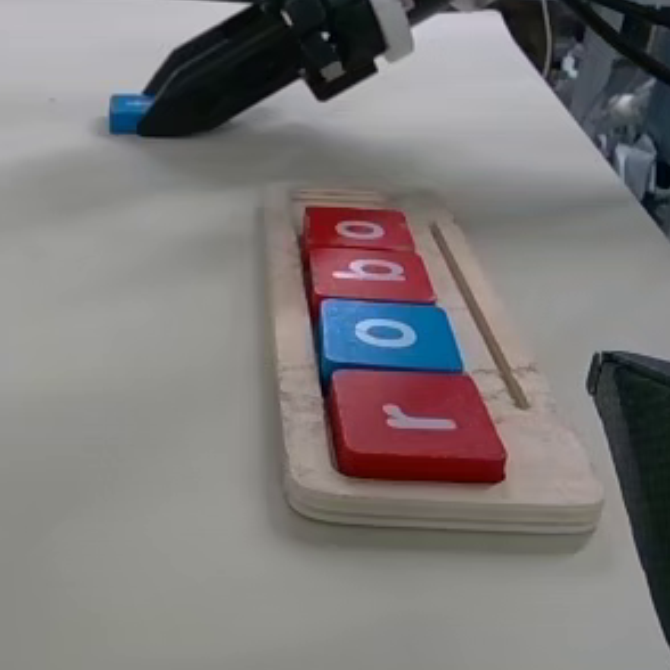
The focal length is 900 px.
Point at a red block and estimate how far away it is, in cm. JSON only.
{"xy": [418, 429], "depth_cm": 17.4}
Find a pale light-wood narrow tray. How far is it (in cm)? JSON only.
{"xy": [550, 493], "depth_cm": 17.0}
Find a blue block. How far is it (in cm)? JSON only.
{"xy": [361, 333], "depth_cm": 20.3}
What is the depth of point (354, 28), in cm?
32.3
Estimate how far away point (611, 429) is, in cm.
10.0
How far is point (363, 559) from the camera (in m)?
0.165
